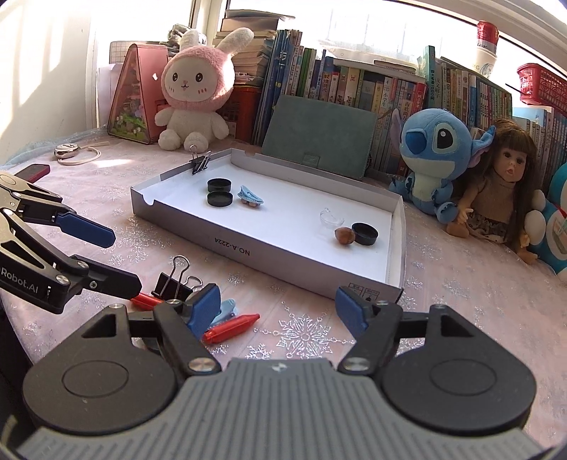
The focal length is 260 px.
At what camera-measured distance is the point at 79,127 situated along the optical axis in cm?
50.8

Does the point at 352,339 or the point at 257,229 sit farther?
the point at 257,229

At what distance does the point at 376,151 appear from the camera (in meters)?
0.544

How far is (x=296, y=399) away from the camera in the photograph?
0.045 metres

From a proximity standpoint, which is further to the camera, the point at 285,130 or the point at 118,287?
the point at 285,130

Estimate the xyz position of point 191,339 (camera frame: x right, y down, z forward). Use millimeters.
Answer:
(-25, 33, 68)

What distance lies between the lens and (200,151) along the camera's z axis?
509 millimetres

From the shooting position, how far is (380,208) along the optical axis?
15.29 inches

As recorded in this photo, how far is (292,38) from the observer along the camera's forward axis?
47.4cm

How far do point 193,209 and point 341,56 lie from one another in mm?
635

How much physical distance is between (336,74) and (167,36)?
1.796 ft

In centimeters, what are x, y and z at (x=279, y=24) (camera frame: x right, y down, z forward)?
(-0.1, -47.3, 49.1)

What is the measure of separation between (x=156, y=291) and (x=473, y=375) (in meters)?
0.198

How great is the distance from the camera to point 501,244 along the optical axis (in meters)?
0.361

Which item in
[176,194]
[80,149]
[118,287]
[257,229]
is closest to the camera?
[118,287]

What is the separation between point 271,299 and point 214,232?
79 millimetres

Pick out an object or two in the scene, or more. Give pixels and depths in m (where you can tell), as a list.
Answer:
- clear dish (331, 218)
- shallow white cardboard tray (248, 251): 0.232 m

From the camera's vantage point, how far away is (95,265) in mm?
132
